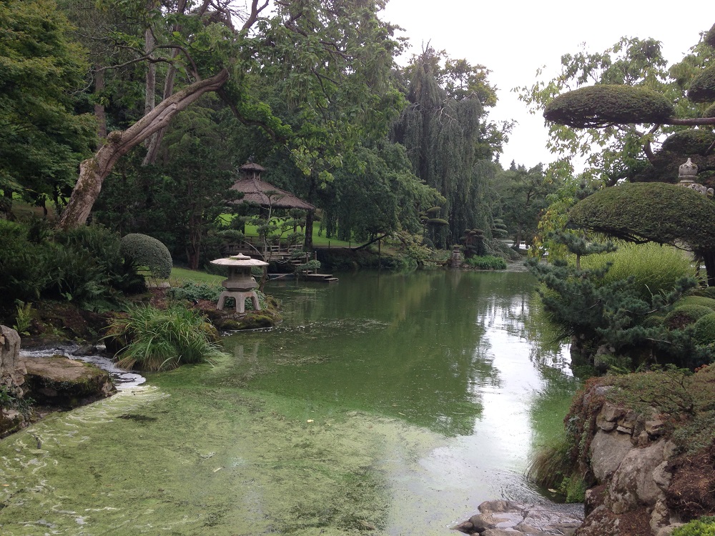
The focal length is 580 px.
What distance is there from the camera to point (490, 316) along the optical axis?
40.9 ft

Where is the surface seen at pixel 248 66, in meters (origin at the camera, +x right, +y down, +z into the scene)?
(-2.13, -3.93, 11.23)

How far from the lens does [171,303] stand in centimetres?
935

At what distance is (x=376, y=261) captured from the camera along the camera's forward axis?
2492cm

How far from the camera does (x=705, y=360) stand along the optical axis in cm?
586

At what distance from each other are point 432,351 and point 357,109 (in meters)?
5.45

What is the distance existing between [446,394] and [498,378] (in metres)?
1.12

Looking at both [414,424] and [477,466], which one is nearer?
[477,466]

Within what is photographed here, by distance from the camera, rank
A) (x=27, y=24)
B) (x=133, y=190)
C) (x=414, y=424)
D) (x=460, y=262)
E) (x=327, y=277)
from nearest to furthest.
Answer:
(x=414, y=424), (x=27, y=24), (x=133, y=190), (x=327, y=277), (x=460, y=262)

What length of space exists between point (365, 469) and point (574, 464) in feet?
4.89

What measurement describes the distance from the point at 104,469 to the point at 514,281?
1837cm

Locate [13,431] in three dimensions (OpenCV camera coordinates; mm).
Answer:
(-2754, 1307, 4602)

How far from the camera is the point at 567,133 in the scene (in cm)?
1363

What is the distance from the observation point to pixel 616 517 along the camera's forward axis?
2.88 meters

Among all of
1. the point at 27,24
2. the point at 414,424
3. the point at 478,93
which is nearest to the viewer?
the point at 414,424

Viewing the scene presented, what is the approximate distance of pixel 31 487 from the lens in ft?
12.0

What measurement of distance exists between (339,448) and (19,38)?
877 cm

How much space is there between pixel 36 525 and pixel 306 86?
8888 millimetres

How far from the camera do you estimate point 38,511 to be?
337 cm

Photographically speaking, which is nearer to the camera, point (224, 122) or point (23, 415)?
point (23, 415)

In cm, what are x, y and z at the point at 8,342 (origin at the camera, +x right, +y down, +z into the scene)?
(-294, 63, 485)

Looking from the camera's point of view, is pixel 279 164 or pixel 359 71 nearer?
pixel 359 71

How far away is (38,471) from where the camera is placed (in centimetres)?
391
